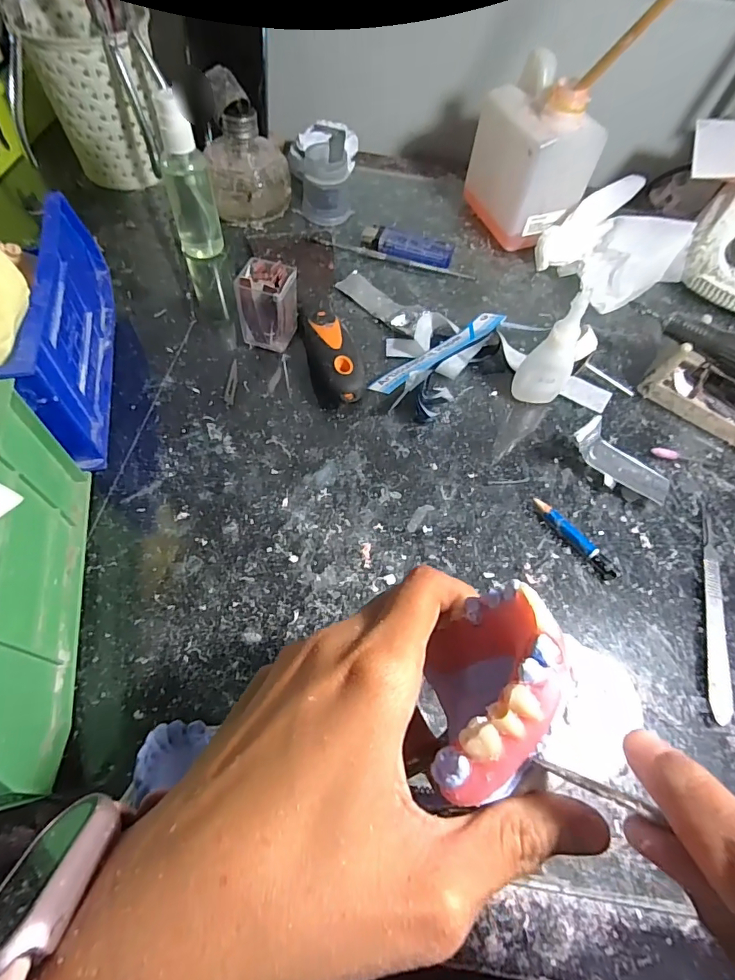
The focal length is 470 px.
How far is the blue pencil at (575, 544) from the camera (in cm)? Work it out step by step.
Opposite edges: (532, 499), (615, 578)
Real size across the line of sight ≈ 7.0 cm
Size in pixels = √((615 - 532)² + (578 - 499)²) = 115 px
Depth = focal length · real size / size in pixels = 470 · 7.0 / 115 = 28.6 cm
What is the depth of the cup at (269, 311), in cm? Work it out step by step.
Opposite edges: (264, 258), (267, 351)
Real size across the line of sight ≈ 6.6 cm
Size in pixels = √((267 - 264)² + (351 - 258)²) = 93 px
Depth = focal length · real size / size in pixels = 470 · 6.6 / 93 = 33.4 cm
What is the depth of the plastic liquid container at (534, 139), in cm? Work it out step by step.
Opposite edges: (466, 204), (586, 91)
Real size across the line of sight ≈ 14.3 cm
Size in pixels = √((586 - 466)² + (204 - 91)²) = 165 px
Depth = focal length · real size / size in pixels = 470 · 14.3 / 165 = 40.7 cm
